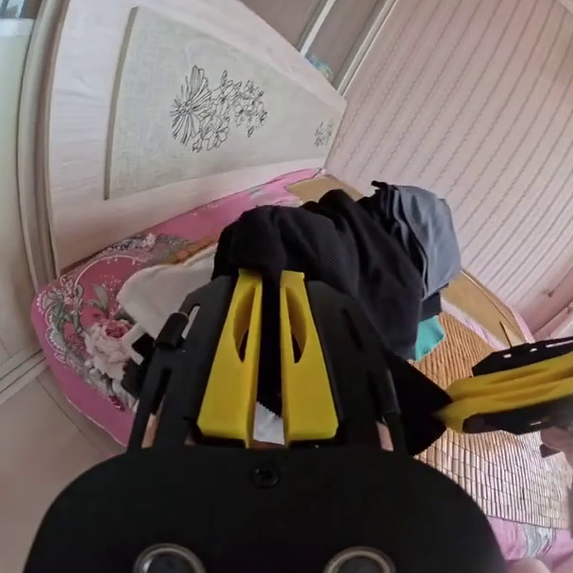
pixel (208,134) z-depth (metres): 0.64
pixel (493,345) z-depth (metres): 1.22
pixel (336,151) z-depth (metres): 2.01
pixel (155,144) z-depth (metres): 0.51
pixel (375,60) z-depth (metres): 1.54
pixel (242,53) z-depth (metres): 0.54
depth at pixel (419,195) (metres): 0.60
